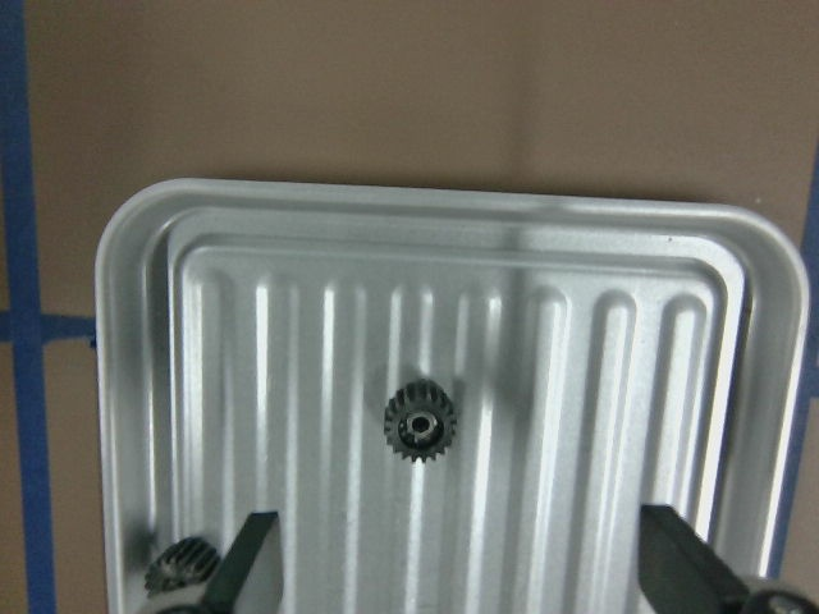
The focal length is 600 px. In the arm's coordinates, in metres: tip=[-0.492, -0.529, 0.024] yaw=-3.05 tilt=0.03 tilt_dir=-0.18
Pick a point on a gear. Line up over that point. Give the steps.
Gear: at (419, 416)
Going straight down, the gripper lands at: (452, 480)
Offset right in the image ≈ -0.010 m
Offset up in the image ≈ 0.024 m
Image right, in the arm's axes = (cos(yaw), sin(yaw)) = (cos(-3.05), sin(-3.05)) = (-0.996, -0.091)
Image up, in the arm's axes = (-sin(yaw), cos(yaw)) = (0.091, -0.996)
Move = offset right · image right + offset up · image up = -0.010 · (-0.996, -0.091) + 0.024 · (0.091, -0.996) = (0.012, -0.023) m
New position = tip + move = (-0.492, -0.529) + (0.012, -0.023) = (-0.480, -0.552) m
Length of the move = √(0.012² + (-0.023)²) = 0.026 m
Lined up to begin with (within 0.02 m)? 0.026 ≥ 0.02, so no
